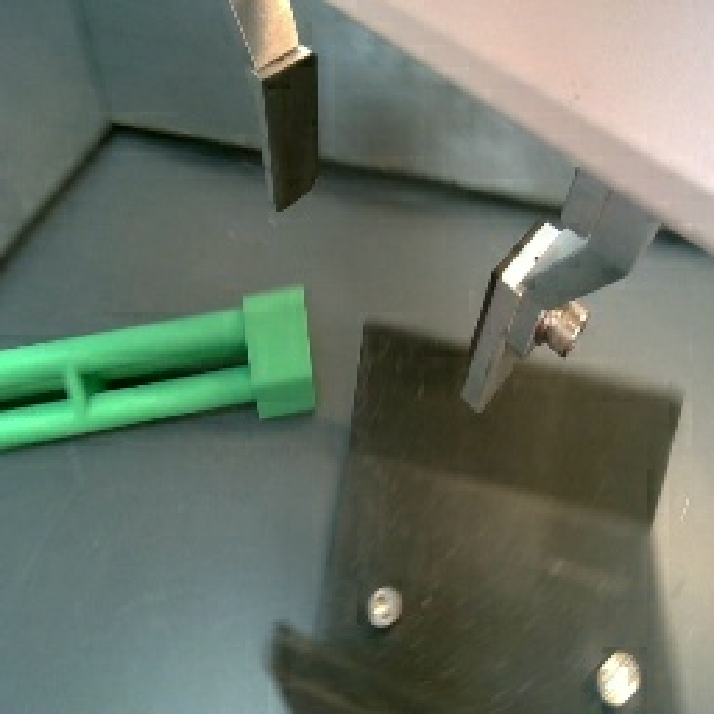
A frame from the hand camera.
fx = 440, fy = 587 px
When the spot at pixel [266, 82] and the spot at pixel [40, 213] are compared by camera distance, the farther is the spot at pixel [40, 213].
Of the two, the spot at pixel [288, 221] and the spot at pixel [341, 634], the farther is the spot at pixel [288, 221].
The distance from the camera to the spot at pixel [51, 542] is 16.8 centimetres.
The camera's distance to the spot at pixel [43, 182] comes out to 25.6 centimetres.
